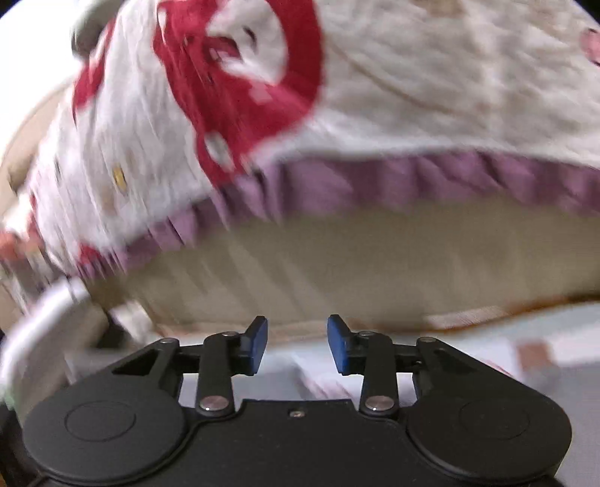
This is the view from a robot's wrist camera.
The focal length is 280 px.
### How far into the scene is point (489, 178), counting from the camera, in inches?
The camera is 7.6 in from point (489, 178).

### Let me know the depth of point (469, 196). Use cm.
I'd say 21.9 cm.

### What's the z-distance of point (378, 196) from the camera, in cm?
Its depth is about 24.2 cm.

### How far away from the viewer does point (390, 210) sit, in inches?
10.1 in, roughly.

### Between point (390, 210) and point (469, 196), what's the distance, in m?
About 0.079 m apart.

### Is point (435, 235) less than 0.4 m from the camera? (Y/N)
Y

